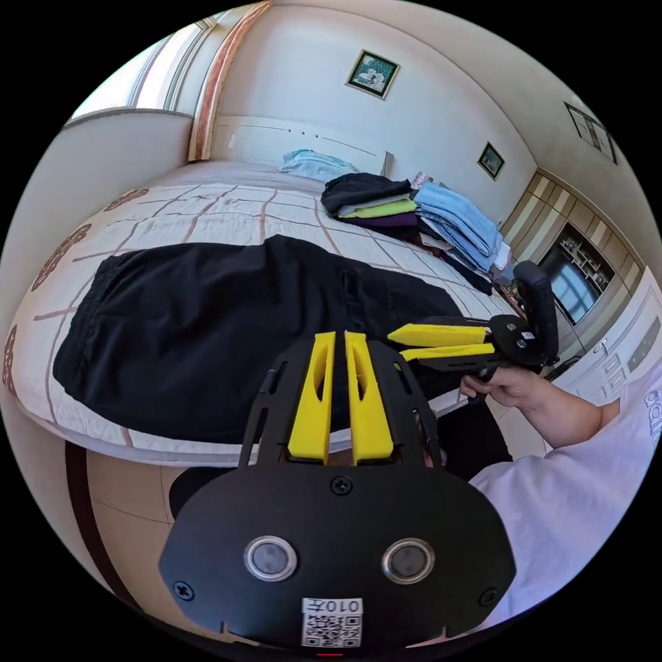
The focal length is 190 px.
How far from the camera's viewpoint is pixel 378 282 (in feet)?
1.279

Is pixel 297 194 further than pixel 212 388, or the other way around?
pixel 297 194

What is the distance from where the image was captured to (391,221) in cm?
81.2

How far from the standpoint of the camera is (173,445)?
0.620 feet

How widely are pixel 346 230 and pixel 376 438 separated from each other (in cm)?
81.1

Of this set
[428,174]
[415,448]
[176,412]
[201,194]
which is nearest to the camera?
[415,448]

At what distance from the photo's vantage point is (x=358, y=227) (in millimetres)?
800

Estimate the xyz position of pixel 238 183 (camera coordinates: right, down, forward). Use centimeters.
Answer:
(-56.3, -92.4, 85.9)

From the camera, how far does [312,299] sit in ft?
1.106

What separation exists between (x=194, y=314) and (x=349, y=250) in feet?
1.680

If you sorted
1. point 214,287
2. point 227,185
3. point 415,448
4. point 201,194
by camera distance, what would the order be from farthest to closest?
point 227,185
point 201,194
point 214,287
point 415,448

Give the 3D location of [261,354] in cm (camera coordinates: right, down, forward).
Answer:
(-9.9, 2.3, 25.7)

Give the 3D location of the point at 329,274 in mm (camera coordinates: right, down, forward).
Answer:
(-5, -125, 374)

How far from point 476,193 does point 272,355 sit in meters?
4.321

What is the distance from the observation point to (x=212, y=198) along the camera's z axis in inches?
24.01

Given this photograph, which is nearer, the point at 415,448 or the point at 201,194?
the point at 415,448

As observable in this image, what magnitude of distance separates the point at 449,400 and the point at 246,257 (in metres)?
0.534

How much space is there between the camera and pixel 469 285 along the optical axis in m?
0.866

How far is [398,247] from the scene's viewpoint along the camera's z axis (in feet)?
2.634

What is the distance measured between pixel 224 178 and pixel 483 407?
193.7 centimetres

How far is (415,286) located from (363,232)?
0.461 meters

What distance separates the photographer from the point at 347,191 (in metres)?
0.804

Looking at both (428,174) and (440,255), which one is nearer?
(440,255)
